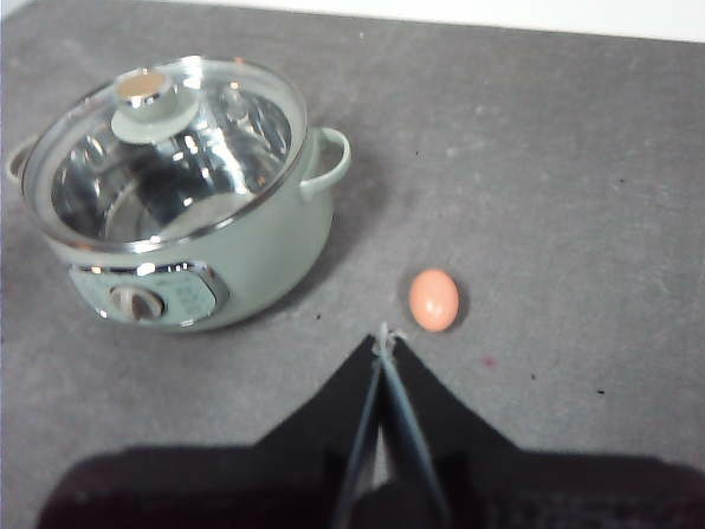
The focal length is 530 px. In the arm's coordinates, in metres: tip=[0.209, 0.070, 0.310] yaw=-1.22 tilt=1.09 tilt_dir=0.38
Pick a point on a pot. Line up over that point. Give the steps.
Pot: at (254, 251)
Spot straight below the gripper: below the image
Offset right in the image ≈ -0.116 m
Offset up in the image ≈ 0.204 m
Image right, in the arm's axes = (cos(yaw), sin(yaw)) = (cos(-1.22), sin(-1.22)) = (0.344, -0.939)
Image up, in the arm's axes = (-sin(yaw), cos(yaw)) = (0.939, 0.344)
Move = offset right × image right + offset up × image up = -0.116 × (0.344, -0.939) + 0.204 × (0.939, 0.344) = (0.152, 0.179) m
New position = tip + move = (0.209, 0.070) + (0.152, 0.179) = (0.361, 0.249) m
Distance to move = √(0.152² + 0.179²) = 0.235 m
Lined up before the move (within 0.02 m)? 0.235 ≥ 0.02, so no
